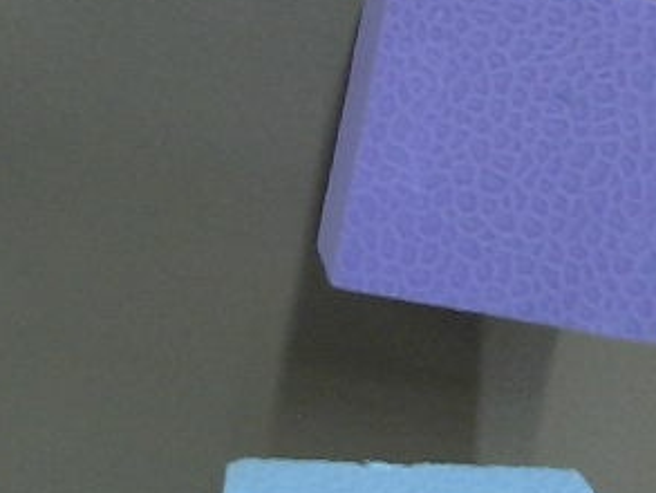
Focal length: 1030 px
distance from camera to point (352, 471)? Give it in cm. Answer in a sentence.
The depth of point (352, 471) is 16.4 cm.
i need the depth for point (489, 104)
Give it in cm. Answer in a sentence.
The estimated depth of point (489, 104) from the camera is 17.7 cm.
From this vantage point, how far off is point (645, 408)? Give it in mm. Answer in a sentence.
Point (645, 408) has a depth from the camera of 250 mm.
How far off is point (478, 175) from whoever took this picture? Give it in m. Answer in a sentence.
Looking through the camera, point (478, 175) is about 0.178 m away.
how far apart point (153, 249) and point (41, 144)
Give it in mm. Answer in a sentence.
In the real scene, point (153, 249) and point (41, 144) are separated by 35 mm, point to point.
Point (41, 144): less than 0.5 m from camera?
Yes.
